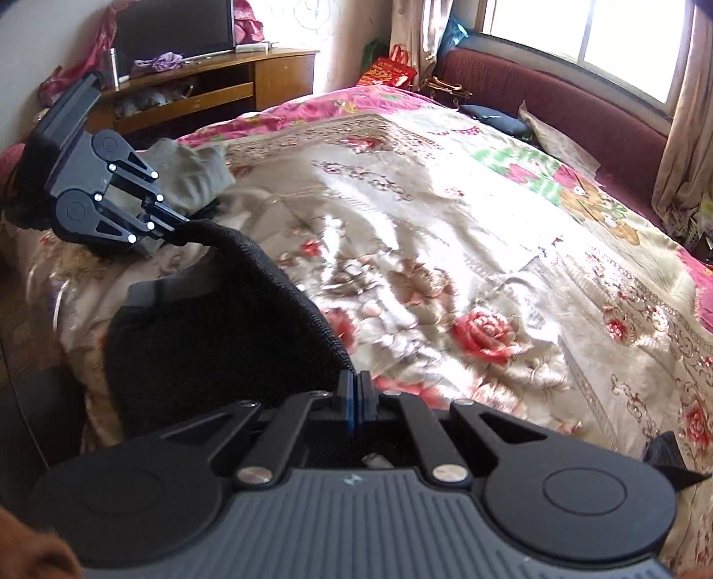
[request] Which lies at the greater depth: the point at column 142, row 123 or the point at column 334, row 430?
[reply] point at column 142, row 123
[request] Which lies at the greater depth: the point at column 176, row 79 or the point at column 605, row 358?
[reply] point at column 176, row 79
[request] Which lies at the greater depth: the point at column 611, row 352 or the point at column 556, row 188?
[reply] point at column 556, row 188
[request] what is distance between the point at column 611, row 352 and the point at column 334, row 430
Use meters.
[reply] 0.523
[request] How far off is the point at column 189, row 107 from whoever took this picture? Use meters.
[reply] 1.078
